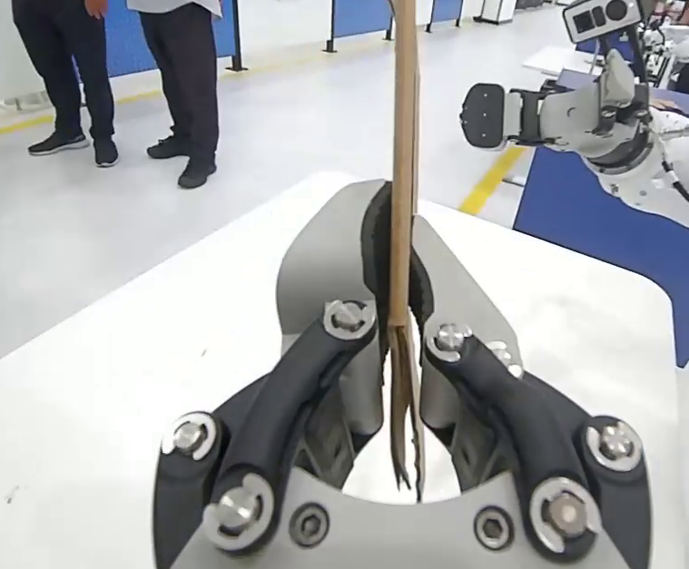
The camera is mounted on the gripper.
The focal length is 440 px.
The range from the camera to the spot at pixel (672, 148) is 339 millimeters.
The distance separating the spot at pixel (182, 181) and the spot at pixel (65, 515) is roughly 1864 millimeters.
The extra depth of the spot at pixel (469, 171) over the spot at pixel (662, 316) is 1905 millimeters.
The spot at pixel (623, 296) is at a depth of 551 millimeters.
